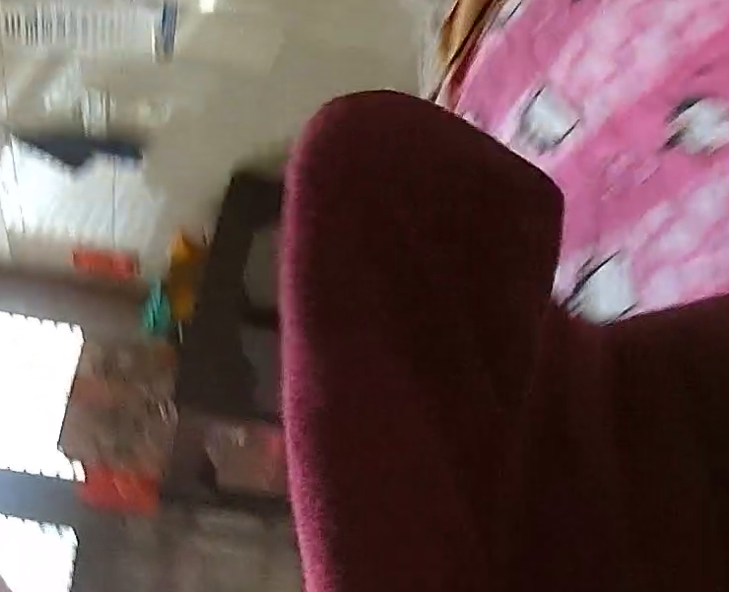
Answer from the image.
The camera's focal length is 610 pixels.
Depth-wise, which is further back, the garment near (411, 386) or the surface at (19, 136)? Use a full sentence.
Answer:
In this photo, of the garment near (411, 386) and the surface at (19, 136), the more distant one is the surface at (19, 136).
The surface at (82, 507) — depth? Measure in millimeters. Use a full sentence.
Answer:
The distance between the lens and the surface at (82, 507) is 1977 mm.
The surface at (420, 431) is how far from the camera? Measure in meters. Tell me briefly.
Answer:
The depth of the surface at (420, 431) is 0.084 m.
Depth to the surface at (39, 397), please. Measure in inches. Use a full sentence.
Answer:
The estimated depth of the surface at (39, 397) from the camera is 83.2 in.
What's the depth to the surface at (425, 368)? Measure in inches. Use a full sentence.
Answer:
From where the picture was taken, the surface at (425, 368) is about 3.6 in away.
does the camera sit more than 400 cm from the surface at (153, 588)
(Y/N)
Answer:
N
